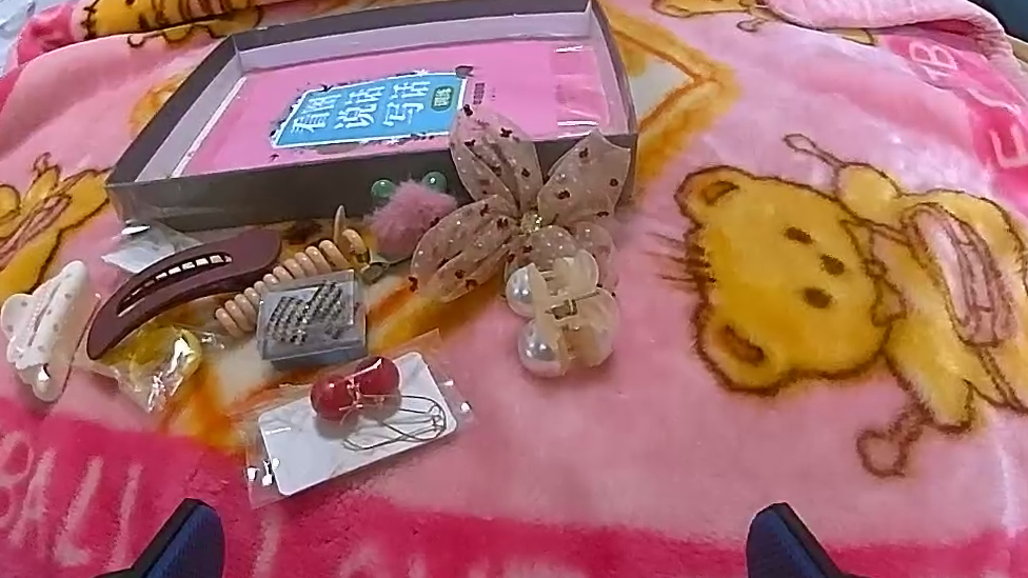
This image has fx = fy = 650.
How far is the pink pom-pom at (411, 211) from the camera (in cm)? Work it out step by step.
Actual span ≈ 3.7 cm
Opposite edges: (378, 248), (433, 188)
Span in pixels = sqrt((433 - 378)^2 + (248 - 188)^2) = 81 px
Depth = focal length * actual span / span in pixels = 650 * 3.7 / 81 = 29.7 cm
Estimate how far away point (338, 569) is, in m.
0.209
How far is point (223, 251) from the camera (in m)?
0.290
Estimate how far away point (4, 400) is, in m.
0.267
